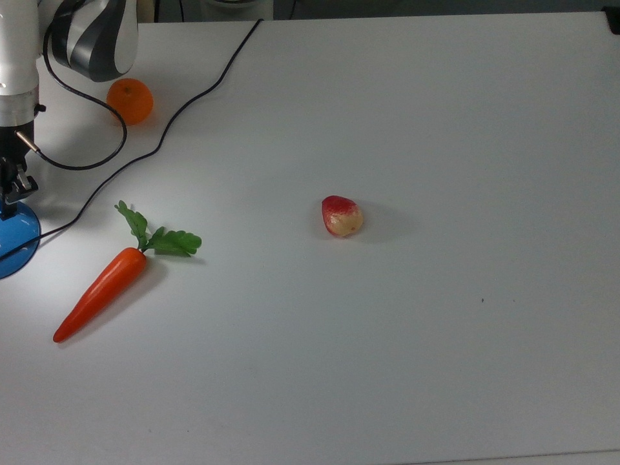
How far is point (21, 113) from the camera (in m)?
0.733
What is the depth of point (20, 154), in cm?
78.0
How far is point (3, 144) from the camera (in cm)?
75.7
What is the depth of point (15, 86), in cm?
70.4
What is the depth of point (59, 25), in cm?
71.6
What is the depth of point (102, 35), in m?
0.715
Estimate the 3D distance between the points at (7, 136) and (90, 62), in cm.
14.8
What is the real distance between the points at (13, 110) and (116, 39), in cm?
15.7
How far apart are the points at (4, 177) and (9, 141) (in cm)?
7.5
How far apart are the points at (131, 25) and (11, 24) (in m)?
0.149
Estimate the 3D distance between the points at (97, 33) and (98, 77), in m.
0.064
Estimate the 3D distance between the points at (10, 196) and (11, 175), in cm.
4.1
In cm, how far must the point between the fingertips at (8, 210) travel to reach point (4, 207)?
2.0
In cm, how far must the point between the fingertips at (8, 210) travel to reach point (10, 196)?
6.5
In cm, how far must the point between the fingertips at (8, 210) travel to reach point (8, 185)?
6.8
